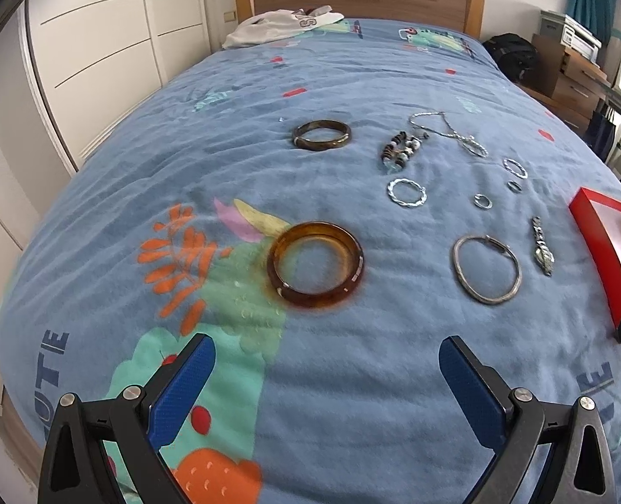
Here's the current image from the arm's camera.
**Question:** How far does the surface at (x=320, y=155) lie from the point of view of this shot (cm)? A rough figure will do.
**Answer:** 29 centimeters

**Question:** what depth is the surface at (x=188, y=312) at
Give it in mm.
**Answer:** 197 millimeters

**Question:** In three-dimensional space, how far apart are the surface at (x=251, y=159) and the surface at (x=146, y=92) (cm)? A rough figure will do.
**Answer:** 120 centimeters

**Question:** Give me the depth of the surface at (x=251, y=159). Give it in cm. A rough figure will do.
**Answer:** 30 centimeters

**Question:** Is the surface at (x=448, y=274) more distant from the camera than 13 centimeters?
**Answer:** Yes

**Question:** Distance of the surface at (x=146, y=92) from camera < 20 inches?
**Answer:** No

